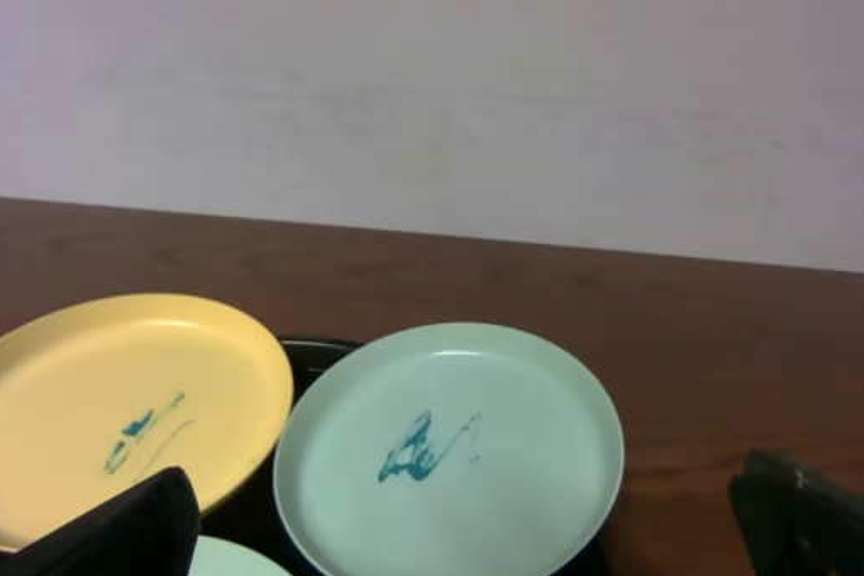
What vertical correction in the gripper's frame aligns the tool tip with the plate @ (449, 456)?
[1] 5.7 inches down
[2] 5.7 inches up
[1]
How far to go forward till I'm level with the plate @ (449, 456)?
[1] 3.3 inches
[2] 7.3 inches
[2]
